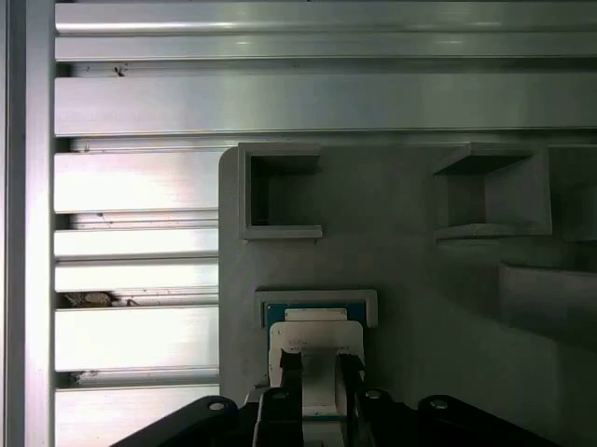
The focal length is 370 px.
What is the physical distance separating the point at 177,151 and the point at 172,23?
6.9cm

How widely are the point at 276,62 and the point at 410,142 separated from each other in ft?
0.272

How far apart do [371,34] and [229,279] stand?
15.0 centimetres

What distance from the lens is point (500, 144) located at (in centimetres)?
15.2

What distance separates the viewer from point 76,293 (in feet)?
0.619

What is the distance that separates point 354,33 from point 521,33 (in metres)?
0.092

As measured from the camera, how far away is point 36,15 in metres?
0.192

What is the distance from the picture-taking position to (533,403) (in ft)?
0.607

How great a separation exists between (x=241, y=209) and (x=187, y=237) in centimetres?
5.6

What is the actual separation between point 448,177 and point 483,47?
0.078m

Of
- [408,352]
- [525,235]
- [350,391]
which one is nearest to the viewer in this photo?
[350,391]

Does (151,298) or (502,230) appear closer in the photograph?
(502,230)

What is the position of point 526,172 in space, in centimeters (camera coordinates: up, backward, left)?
(2.4, -15.5, -9.7)

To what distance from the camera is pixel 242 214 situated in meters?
0.145

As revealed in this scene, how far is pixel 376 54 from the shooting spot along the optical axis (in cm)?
19.7

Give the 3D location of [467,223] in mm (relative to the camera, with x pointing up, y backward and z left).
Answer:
(3, -186, -86)

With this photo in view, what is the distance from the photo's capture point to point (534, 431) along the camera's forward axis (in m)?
0.185

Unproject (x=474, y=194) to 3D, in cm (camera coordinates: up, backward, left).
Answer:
(1.8, -18.6, -9.0)

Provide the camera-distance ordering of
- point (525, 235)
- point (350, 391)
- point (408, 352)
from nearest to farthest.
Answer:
point (350, 391) < point (525, 235) < point (408, 352)

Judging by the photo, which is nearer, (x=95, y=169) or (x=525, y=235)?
(x=525, y=235)

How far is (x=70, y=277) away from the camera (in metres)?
0.188

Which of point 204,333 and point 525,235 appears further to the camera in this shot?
point 204,333

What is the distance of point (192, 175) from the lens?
19.0 centimetres
